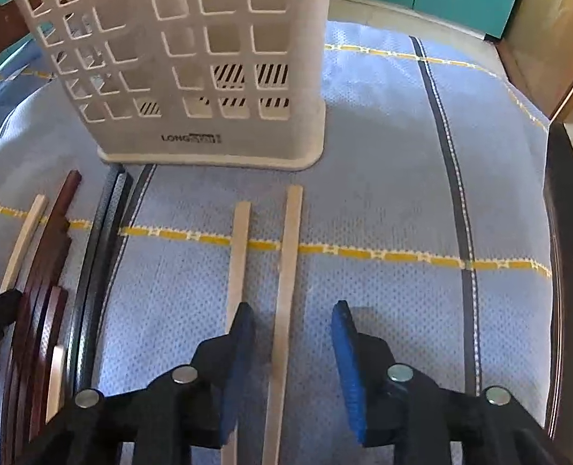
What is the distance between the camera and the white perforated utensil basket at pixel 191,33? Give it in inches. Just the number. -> 4.0
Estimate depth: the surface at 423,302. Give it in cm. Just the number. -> 12.4
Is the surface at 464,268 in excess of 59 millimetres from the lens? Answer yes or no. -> yes
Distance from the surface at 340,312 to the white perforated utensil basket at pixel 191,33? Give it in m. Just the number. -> 0.117
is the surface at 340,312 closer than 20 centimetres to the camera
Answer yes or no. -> yes
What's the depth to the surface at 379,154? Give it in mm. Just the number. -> 162
